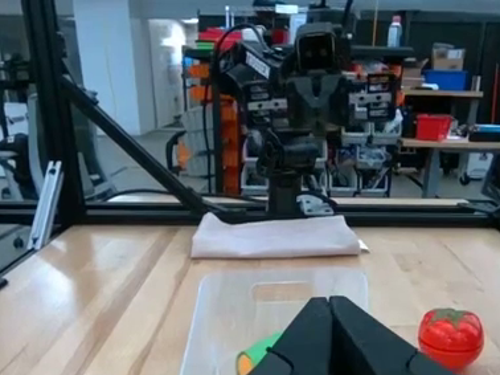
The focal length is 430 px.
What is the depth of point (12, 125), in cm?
355.0
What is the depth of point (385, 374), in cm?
6.5
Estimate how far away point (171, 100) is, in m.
4.734
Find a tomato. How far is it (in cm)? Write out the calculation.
Location: (451, 329)
Edge pixels: (418, 335), (482, 343)
Size in pixels = sqrt((482 - 418)^2 + (343 - 335)^2) = 64 px
True size ≈ 5.1 cm
Distance from the camera = focal length * true size / size in pixels = 430 * 5.1 / 64 = 34.3 cm
